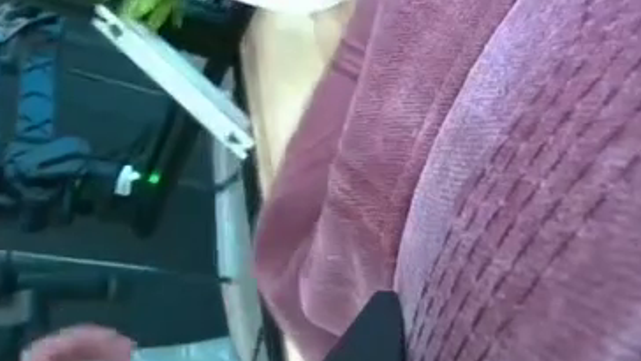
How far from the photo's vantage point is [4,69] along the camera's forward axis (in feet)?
2.15

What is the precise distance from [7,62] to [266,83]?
0.40 m

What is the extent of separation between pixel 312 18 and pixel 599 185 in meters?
0.32

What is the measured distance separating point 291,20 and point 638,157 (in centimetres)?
35.6

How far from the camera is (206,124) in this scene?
1.472 feet

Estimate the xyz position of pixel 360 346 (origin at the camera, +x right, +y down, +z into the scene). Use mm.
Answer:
(6, 24, 80)

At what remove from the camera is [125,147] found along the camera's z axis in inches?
25.01

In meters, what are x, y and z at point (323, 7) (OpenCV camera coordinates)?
(0.002, -0.098, 0.338)

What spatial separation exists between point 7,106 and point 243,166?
33.2 cm

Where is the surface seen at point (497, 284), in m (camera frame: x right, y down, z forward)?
(0.022, 0.013, 0.069)

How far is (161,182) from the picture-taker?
627mm

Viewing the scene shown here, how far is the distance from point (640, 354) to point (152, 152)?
0.62 meters

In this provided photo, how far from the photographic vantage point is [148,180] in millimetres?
636

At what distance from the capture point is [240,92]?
0.47m

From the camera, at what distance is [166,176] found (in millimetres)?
621

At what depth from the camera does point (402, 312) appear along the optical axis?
9.2 centimetres

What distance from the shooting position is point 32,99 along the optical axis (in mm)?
635

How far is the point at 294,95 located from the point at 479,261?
11.85 inches
